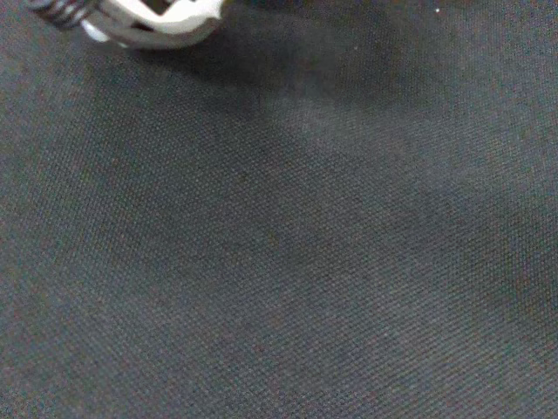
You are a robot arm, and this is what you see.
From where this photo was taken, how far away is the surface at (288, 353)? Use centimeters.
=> ~9.3 centimeters
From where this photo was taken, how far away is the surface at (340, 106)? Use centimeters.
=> ~12.0 centimeters
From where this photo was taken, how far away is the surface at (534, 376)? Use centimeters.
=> ~9.7 centimeters
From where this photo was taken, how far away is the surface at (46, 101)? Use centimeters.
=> ~11.0 centimeters
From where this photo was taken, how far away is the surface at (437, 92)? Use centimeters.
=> ~12.5 centimeters
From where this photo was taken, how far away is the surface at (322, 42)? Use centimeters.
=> ~12.8 centimeters
